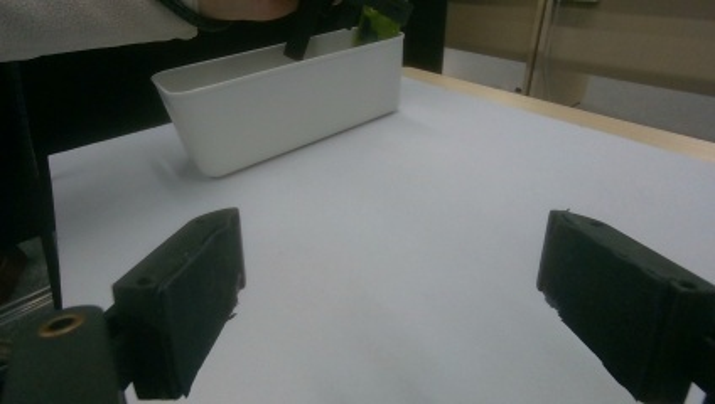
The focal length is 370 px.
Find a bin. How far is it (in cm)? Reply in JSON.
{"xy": [279, 110], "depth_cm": 37.3}
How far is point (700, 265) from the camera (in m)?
0.240
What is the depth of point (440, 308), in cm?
22.9
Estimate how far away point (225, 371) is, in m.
0.205
